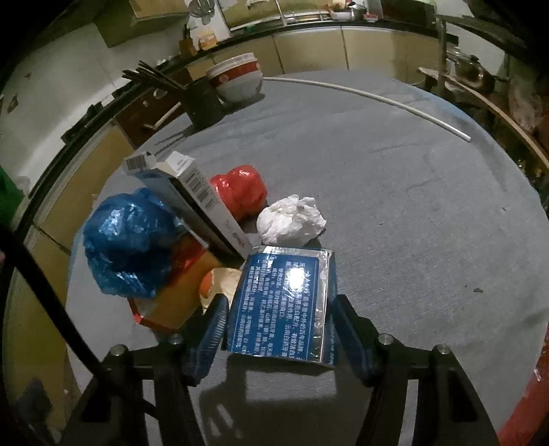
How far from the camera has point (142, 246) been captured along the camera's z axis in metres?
0.097

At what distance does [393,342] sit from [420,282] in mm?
89

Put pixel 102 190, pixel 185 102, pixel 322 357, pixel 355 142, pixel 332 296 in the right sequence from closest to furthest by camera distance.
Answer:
pixel 322 357 → pixel 332 296 → pixel 355 142 → pixel 185 102 → pixel 102 190

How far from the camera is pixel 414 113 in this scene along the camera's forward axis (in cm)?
24.7

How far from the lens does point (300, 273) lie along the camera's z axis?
117 mm

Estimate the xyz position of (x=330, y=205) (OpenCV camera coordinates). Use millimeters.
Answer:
(48, -33, 190)

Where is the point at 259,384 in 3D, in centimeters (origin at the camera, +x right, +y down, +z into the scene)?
(-1.3, 10.2, 12.4)

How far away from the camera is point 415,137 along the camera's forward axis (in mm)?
214

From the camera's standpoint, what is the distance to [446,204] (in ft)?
0.514

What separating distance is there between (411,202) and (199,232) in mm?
187

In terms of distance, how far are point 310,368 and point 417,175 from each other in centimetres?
21.1

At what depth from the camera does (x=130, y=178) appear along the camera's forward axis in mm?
358

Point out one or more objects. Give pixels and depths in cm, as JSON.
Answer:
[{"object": "crumpled blue plastic bag", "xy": [130, 244], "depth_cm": 9.2}, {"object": "orange box", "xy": [175, 292], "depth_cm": 13.6}, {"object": "thin white rod", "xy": [377, 97], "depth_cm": 28.9}, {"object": "grey round table", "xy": [395, 192], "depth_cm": 17.9}, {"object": "red crumpled wrapper", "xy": [242, 194], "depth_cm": 16.4}, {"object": "white paper ball", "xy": [292, 221], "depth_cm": 14.8}]

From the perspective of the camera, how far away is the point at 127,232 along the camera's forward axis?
0.090 metres

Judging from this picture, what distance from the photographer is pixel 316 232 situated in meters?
0.157

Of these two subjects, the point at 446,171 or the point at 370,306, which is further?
the point at 446,171

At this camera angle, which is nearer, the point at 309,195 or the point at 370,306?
the point at 370,306

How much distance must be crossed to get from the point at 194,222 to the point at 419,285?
6.69 inches
